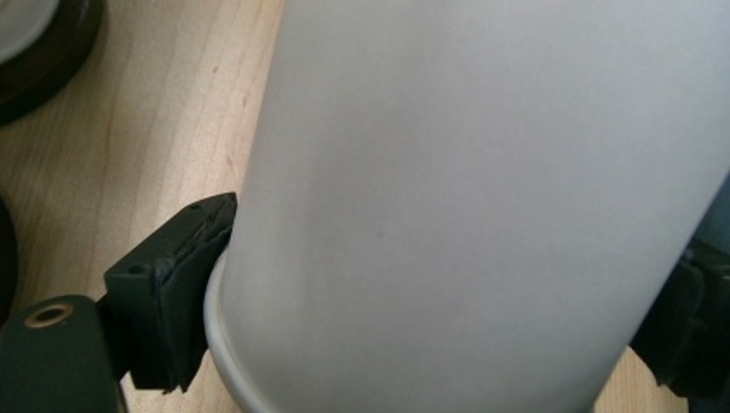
quick check: the spot at (636, 215) or the spot at (181, 78) closer to cam?
spot at (636, 215)

Report the point-to-point distance between the spot at (181, 78) and the spot at (636, 215). I need it in centimeters. A rough figure will do. Leave out the unit.
15

I need to know which is nearer the camera, the spot at (644, 200) or the spot at (159, 67).
spot at (644, 200)

Roughly how far is the spot at (69, 150) from the spot at (159, 67) in the actual scene in centimeters? A rough figure will do. Leave out the unit.
4

